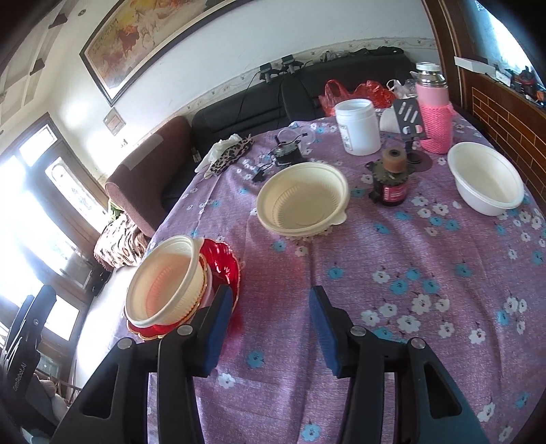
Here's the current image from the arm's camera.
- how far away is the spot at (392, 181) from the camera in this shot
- 9.7 inches
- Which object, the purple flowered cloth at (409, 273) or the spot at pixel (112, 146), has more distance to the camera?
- The spot at pixel (112, 146)
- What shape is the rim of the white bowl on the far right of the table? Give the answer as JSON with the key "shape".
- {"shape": "round"}
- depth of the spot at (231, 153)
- 24.2 inches
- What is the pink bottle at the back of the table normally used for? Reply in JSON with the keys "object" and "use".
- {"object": "pink bottle", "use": "holding drinks"}
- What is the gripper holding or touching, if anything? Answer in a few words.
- Nothing, it's empty
